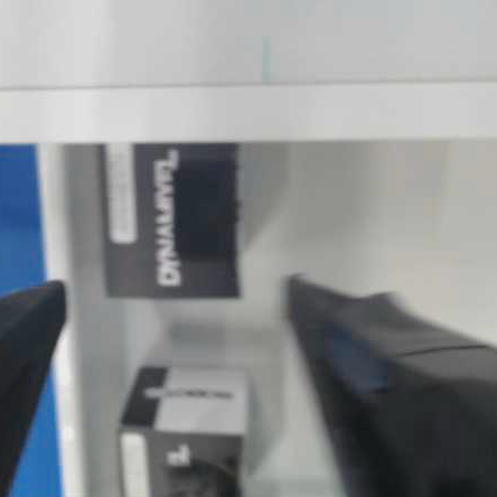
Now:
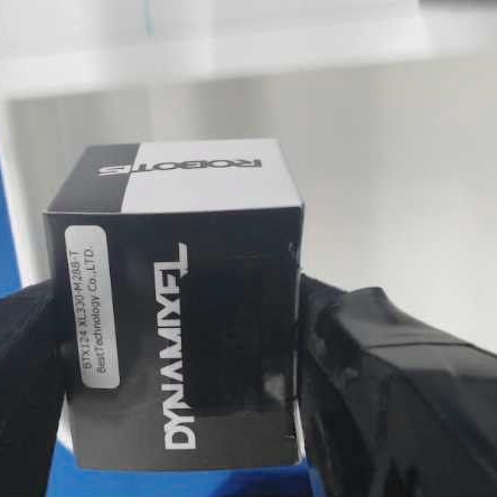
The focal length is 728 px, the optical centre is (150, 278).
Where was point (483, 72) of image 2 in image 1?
out of view
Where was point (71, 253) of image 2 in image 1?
moved
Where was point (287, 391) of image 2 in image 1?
moved
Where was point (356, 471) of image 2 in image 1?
on the gripper
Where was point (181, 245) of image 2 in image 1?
moved
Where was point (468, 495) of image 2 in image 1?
on the gripper
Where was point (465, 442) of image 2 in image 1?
on the gripper
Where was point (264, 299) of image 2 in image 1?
moved
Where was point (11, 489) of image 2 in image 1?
on the gripper
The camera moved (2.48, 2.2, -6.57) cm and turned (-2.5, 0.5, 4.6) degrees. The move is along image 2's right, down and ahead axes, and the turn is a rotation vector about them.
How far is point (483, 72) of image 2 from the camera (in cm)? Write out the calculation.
Same point in image 1: out of view, so can't triangulate
Depth by eye: about 33.8 cm
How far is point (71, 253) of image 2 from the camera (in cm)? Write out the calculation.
Same point in image 1: it moved, so can't triangulate
Depth by eye: about 12.4 cm
